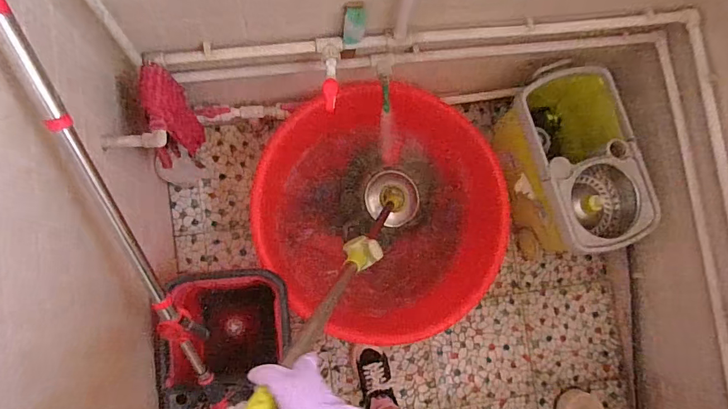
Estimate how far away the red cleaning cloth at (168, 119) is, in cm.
89.3
